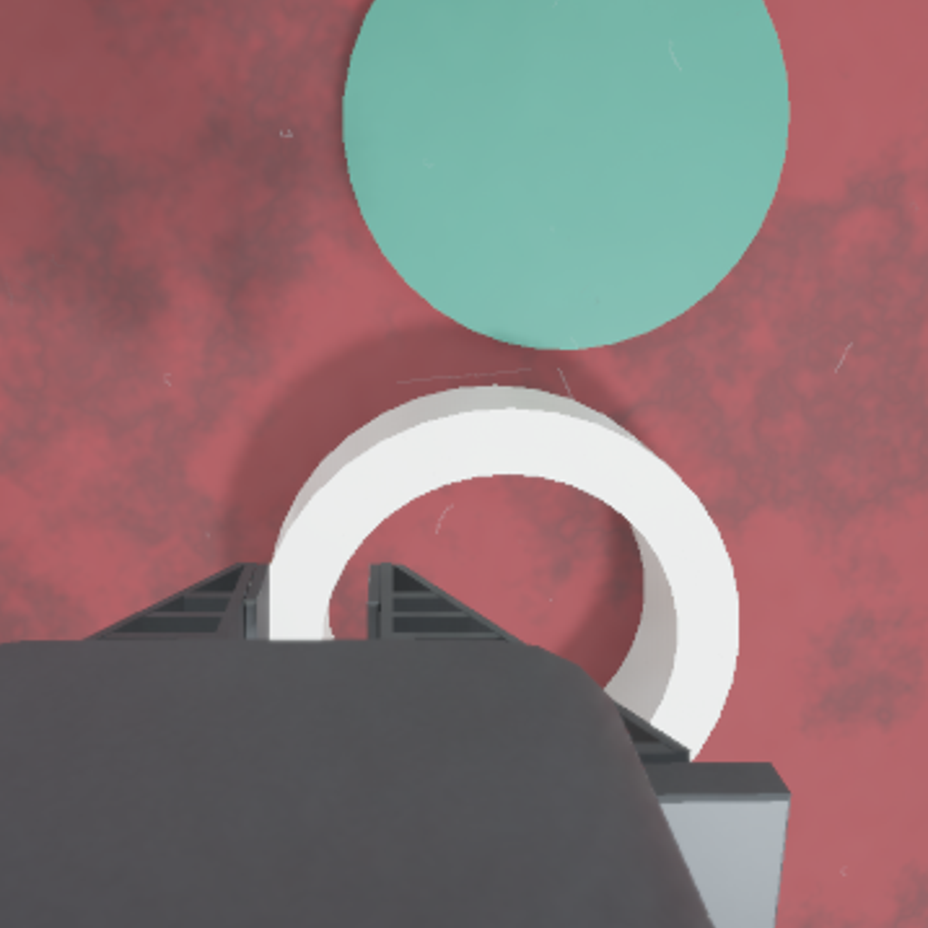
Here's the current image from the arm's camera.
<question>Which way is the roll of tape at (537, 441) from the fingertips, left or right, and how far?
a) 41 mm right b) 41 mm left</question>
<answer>a</answer>
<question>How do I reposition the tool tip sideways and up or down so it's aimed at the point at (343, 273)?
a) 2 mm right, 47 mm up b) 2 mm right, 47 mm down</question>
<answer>a</answer>
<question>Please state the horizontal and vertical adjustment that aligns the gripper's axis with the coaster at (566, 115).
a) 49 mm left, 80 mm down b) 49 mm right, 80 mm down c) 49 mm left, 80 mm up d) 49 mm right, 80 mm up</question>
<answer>d</answer>
